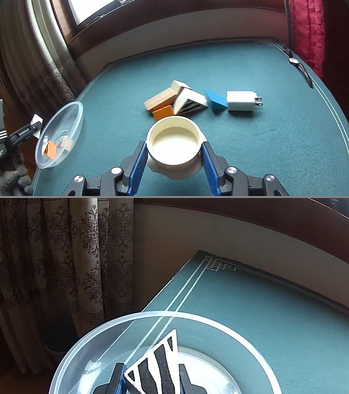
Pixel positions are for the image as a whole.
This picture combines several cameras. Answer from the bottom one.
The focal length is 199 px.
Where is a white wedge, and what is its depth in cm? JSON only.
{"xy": [159, 383], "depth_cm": 9.4}
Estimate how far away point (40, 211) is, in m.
0.524
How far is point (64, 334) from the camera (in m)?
0.880
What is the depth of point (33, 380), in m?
0.919
